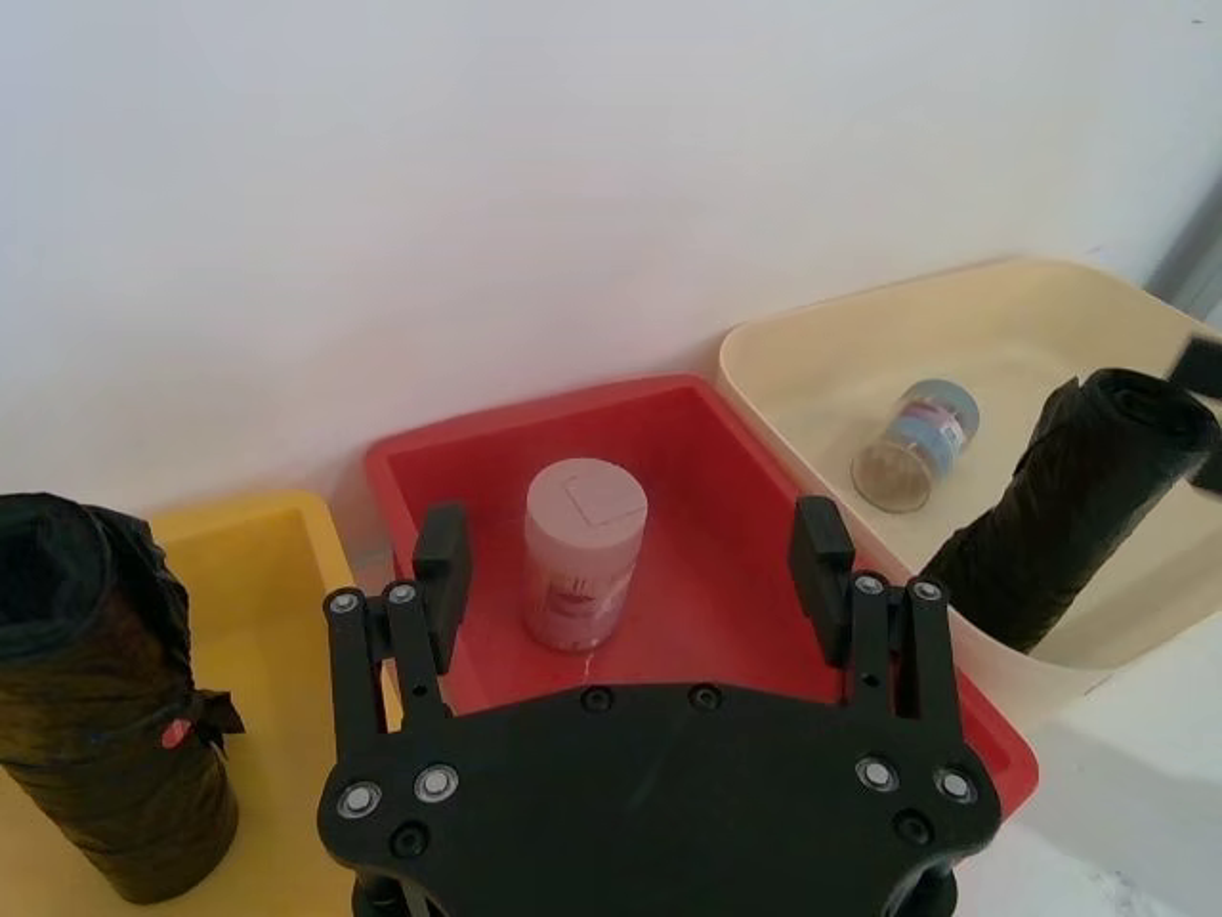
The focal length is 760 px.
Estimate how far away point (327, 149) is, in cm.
25.3
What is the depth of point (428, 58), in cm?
25.2
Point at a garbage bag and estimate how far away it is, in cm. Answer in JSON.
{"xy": [1117, 438], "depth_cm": 26.1}
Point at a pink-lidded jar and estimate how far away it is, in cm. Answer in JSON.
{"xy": [587, 507], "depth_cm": 30.8}
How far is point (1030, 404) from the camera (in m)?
0.537
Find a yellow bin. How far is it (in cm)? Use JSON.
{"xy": [256, 558], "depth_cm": 31.1}
